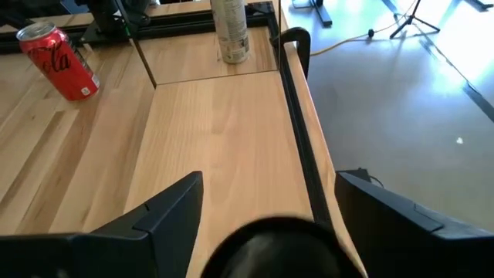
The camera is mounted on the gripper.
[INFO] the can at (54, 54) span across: 6.5 cm.
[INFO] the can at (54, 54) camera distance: 38.6 cm.
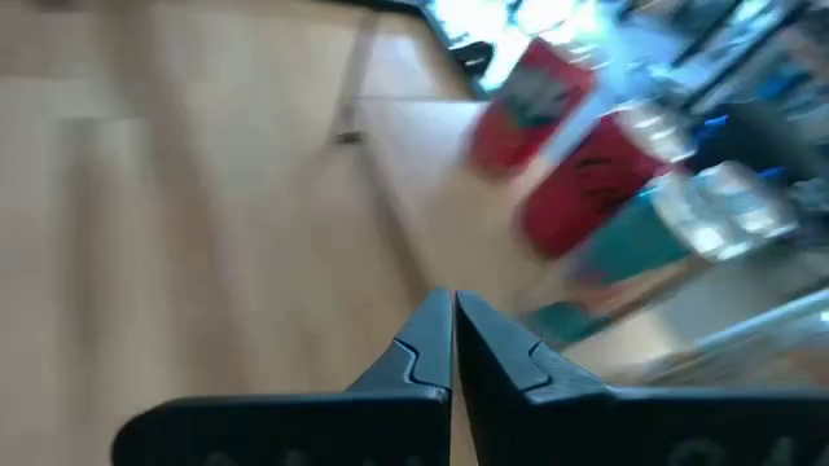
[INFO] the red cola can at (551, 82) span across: 5.5 cm.
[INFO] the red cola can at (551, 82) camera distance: 30.1 cm.
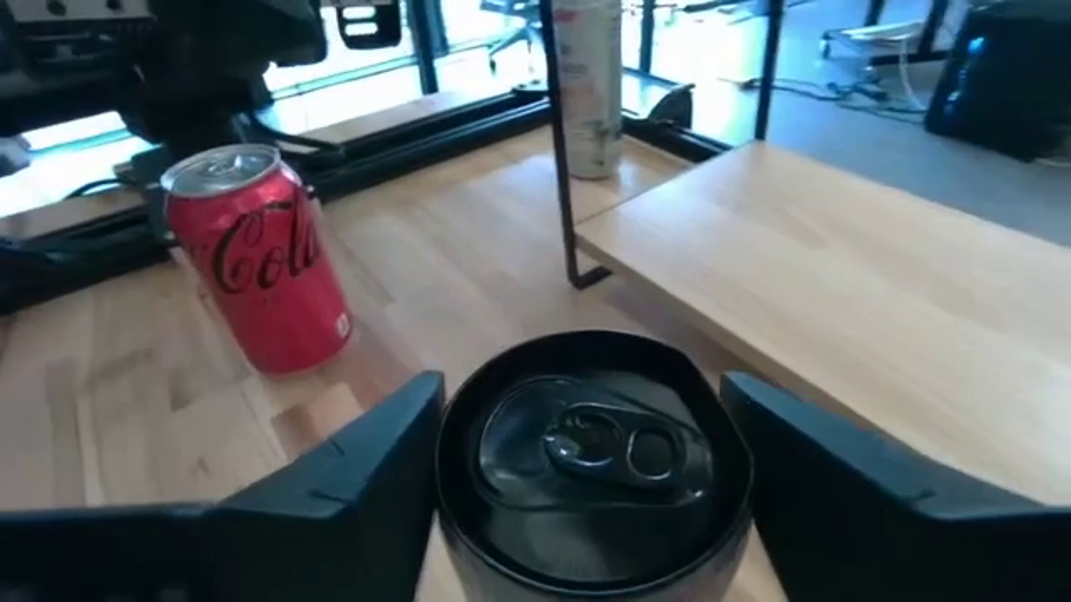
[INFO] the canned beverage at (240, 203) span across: 6.4 cm.
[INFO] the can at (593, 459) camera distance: 9.1 cm.
